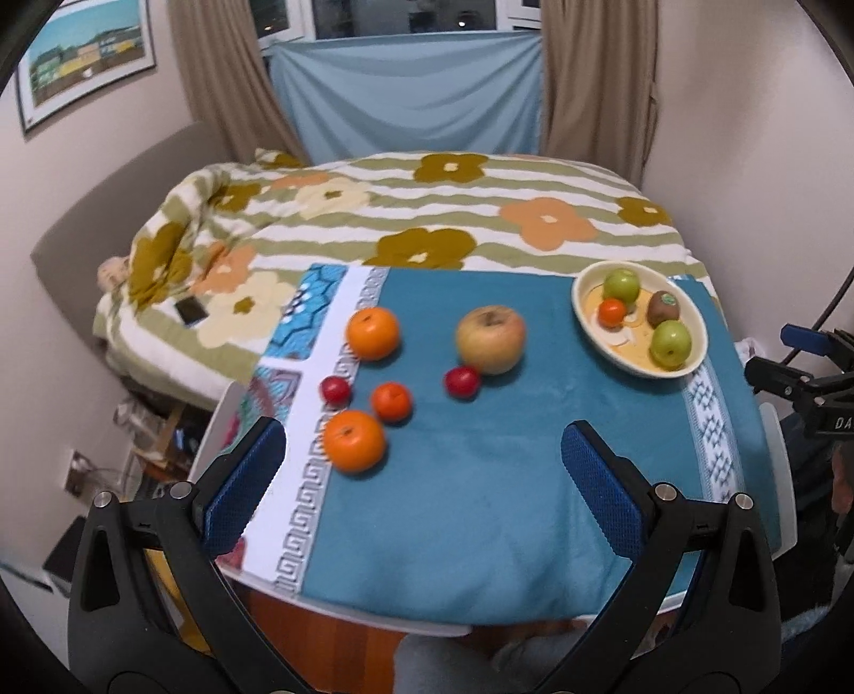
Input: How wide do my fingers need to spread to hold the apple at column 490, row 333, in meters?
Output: 0.068m
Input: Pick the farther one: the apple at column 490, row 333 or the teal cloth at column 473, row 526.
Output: The apple
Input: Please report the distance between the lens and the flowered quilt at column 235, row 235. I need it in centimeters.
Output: 94.7cm
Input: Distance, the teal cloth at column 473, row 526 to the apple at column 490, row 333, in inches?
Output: 7.0in
